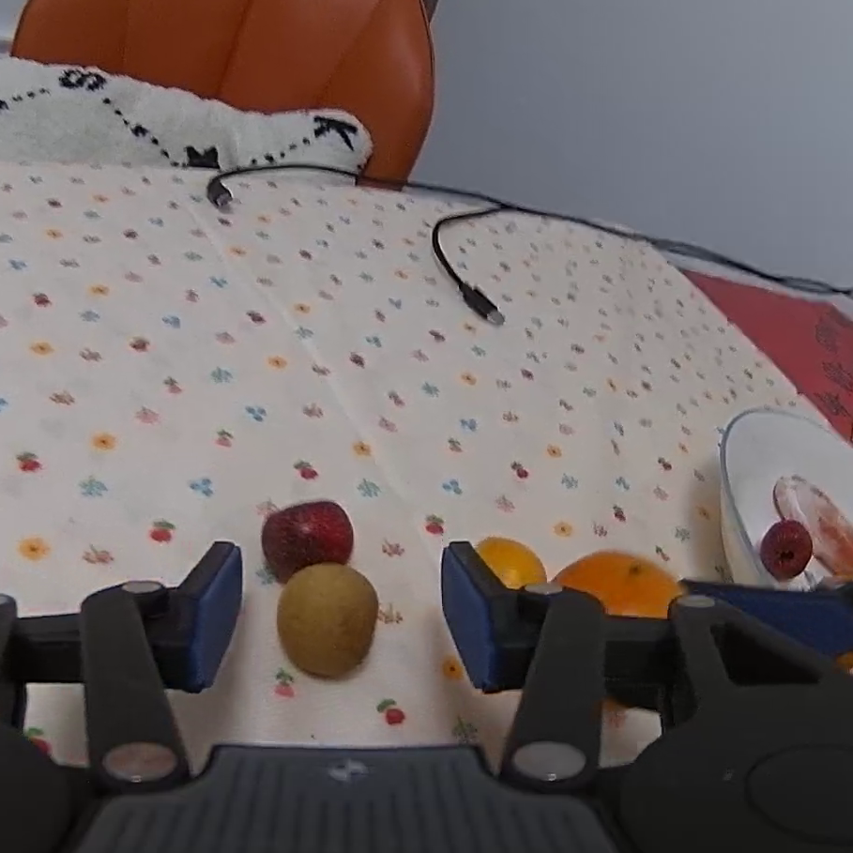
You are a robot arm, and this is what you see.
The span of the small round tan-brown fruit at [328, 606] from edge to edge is 0.9 in.
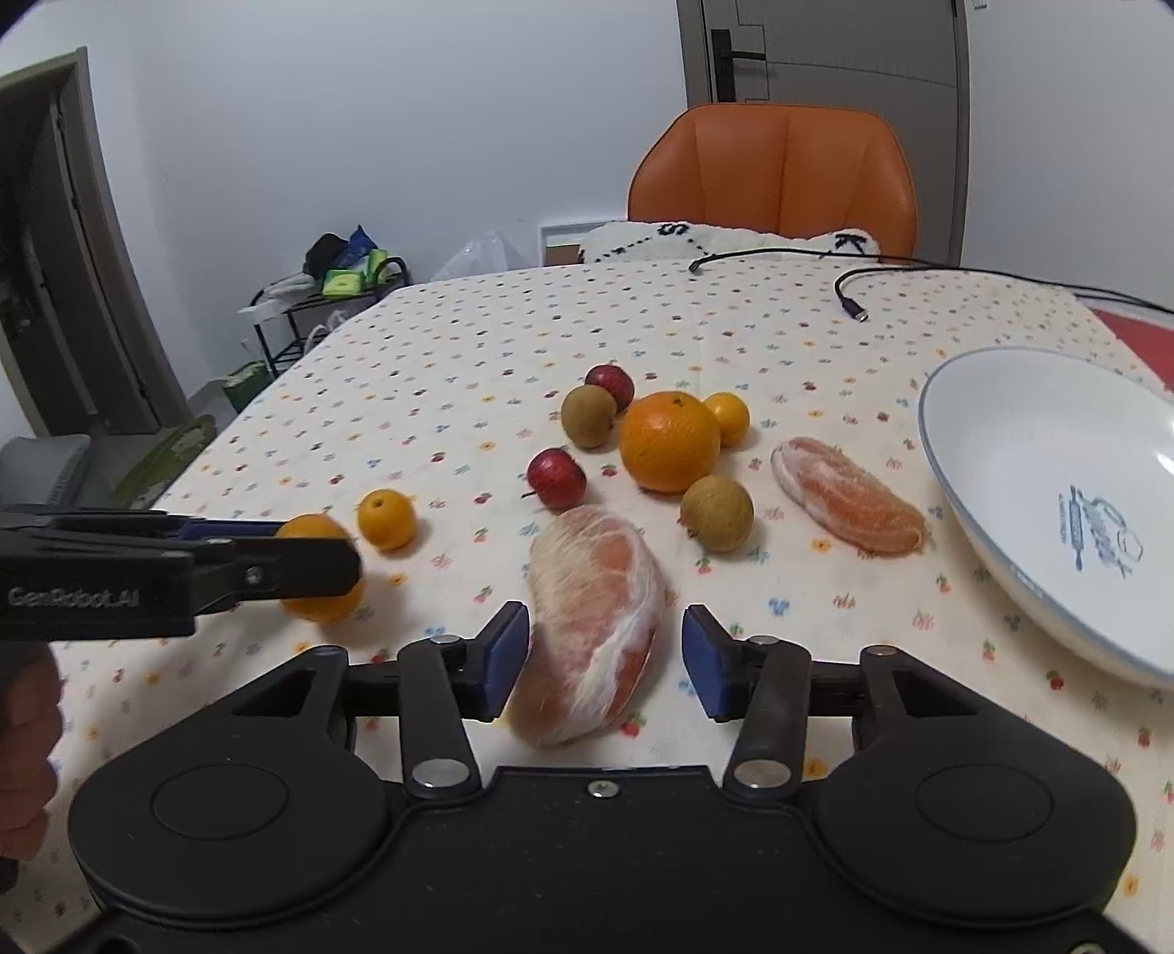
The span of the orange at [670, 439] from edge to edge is 1.6 in.
